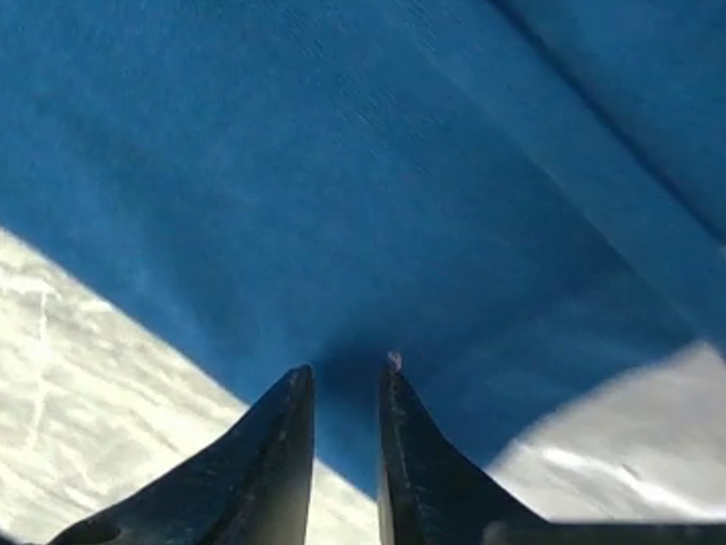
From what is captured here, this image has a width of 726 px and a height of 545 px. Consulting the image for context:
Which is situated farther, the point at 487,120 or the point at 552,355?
the point at 552,355

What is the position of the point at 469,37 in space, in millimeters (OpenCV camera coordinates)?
(16, -35, 119)

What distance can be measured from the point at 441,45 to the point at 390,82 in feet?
0.04

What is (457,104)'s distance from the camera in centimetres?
12.9

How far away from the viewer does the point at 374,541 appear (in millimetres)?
210

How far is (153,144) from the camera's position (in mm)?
146

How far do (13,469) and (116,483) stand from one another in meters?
0.03

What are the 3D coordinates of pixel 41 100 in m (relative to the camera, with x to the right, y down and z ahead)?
(-0.058, -0.031, 0.145)

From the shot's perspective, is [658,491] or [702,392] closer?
[702,392]

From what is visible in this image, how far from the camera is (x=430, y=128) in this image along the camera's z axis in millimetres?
133

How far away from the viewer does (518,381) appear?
0.16 metres

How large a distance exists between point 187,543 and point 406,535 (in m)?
0.02

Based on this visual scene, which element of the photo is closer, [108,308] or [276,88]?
[276,88]

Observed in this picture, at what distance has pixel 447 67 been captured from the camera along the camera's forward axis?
123 millimetres

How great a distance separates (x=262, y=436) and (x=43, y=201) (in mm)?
81

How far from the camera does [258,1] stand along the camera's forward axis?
12.5 centimetres

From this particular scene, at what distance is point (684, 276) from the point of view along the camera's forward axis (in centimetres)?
13.4

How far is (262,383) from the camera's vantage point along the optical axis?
0.583 ft

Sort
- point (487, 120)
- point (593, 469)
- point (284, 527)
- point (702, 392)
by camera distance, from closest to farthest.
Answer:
point (284, 527) → point (487, 120) → point (702, 392) → point (593, 469)

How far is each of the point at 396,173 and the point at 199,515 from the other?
75 mm

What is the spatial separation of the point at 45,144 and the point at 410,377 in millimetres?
85

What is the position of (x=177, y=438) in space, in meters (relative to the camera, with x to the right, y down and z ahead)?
(-0.047, 0.042, 0.201)

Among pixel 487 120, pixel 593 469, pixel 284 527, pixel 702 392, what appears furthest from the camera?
pixel 593 469
